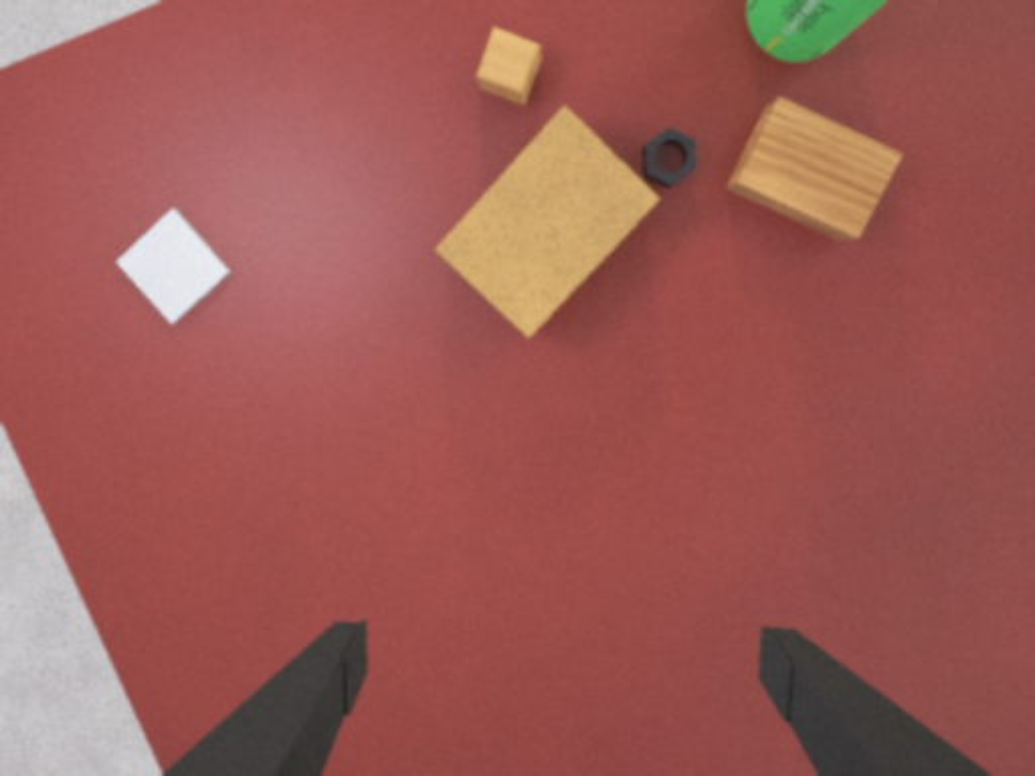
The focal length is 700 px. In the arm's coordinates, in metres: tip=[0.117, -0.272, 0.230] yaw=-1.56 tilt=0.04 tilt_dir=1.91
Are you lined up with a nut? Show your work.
Nut: at (670, 140)
Spot straight below the gripper: (556, 441)
Gap right in the image: about 0.058 m
Gap up in the image: about 0.164 m
Image right, in the arm's axes = (cos(yaw), sin(yaw)) = (cos(-1.56), sin(-1.56)) = (0.011, -1.000)
Image up, in the arm's axes = (-sin(yaw), cos(yaw)) = (1.000, 0.011)
Move = gap right * image right + gap up * image up = 0.058 * (0.011, -1.000) + 0.164 * (1.000, 0.011) = (0.165, -0.056) m
Goal = tip + move = (0.117, -0.272) + (0.165, -0.056) = (0.282, -0.328) m
Distance to move = sqrt(0.165^2 + (-0.056)^2) = 0.174 m
Lined up (within 0.02 m)? 0.174 >= 0.02, so no
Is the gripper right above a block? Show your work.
Block: at (813, 170)
Spot straight below the gripper: (556, 441)
Gap right in the image: about 0.128 m
Gap up in the image: about 0.147 m
Image right, in the arm's axes = (cos(yaw), sin(yaw)) = (cos(-1.56), sin(-1.56)) = (0.011, -1.000)
Image up, in the arm's axes = (-sin(yaw), cos(yaw)) = (1.000, 0.011)
Move = gap right * image right + gap up * image up = 0.128 * (0.011, -1.000) + 0.147 * (1.000, 0.011) = (0.148, -0.126) m
Goal = tip + move = (0.117, -0.272) + (0.148, -0.126) = (0.265, -0.398) m
Distance to move = sqrt(0.148^2 + (-0.126)^2) = 0.194 m
Lined up (within 0.02 m)? 0.194 >= 0.02, so no
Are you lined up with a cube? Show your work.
Cube: at (508, 65)
Spot straight below the gripper: (556, 441)
Gap right in the image: about -0.027 m
Gap up in the image: about 0.198 m
Image right, in the arm's axes = (cos(yaw), sin(yaw)) = (cos(-1.56), sin(-1.56)) = (0.011, -1.000)
Image up, in the arm's axes = (-sin(yaw), cos(yaw)) = (1.000, 0.011)
Move = gap right * image right + gap up * image up = -0.027 * (0.011, -1.000) + 0.198 * (1.000, 0.011) = (0.198, 0.029) m
Goal = tip + move = (0.117, -0.272) + (0.198, 0.029) = (0.315, -0.243) m
Distance to move = sqrt(0.198^2 + 0.029^2) = 0.200 m
Lined up (within 0.02 m)? 0.200 >= 0.02, so no
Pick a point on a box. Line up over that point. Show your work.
Box: at (546, 223)
Spot straight below the gripper: (556, 441)
Gap right in the image: about -0.007 m
Gap up in the image: about 0.119 m
Image right, in the arm's axes = (cos(yaw), sin(yaw)) = (cos(-1.56), sin(-1.56)) = (0.011, -1.000)
Image up, in the arm's axes = (-sin(yaw), cos(yaw)) = (1.000, 0.011)
Move = gap right * image right + gap up * image up = -0.007 * (0.011, -1.000) + 0.119 * (1.000, 0.011) = (0.119, 0.008) m
Goal = tip + move = (0.117, -0.272) + (0.119, 0.008) = (0.236, -0.264) m
Distance to move = sqrt(0.119^2 + 0.008^2) = 0.119 m
Lined up already (within 0.02 m)? 0.119 >= 0.02, so no
